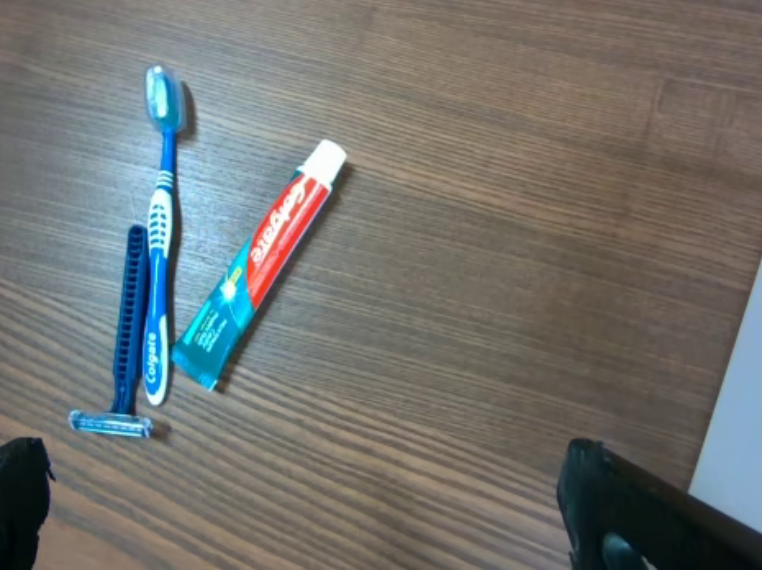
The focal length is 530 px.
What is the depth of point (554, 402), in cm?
26.8
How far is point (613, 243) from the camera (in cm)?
27.6
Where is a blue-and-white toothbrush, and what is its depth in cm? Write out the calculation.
Location: (166, 105)
Endpoints: (163, 400), (165, 69)
Size in the image = sqrt((165 - 163)^2 + (400 - 69)^2) = 331 px
Real size ≈ 18.3 cm
Distance = focal length * real size / size in the image = 530 * 18.3 / 331 = 29.3 cm
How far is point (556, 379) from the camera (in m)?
0.269
